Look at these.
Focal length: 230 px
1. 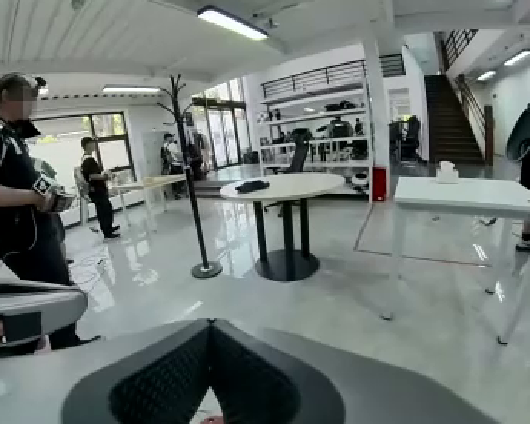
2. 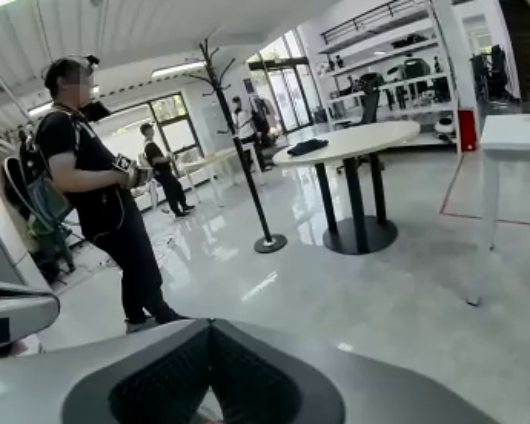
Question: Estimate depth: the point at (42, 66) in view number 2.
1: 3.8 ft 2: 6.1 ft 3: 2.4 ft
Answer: 2

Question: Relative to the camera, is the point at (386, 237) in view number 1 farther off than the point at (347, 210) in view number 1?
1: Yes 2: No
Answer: 2

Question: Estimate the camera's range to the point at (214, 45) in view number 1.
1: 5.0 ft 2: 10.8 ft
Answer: 2

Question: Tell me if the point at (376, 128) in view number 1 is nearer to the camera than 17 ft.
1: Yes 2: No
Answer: 1

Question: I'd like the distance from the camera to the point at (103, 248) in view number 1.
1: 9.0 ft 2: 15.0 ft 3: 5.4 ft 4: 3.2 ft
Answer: 1

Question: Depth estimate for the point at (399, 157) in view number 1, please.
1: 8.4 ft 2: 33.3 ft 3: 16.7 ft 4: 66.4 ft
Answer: 3

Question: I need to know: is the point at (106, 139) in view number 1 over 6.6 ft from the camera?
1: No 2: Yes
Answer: 2

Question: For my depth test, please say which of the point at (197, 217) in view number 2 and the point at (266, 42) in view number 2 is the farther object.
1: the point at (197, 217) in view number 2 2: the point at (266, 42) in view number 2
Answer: 2

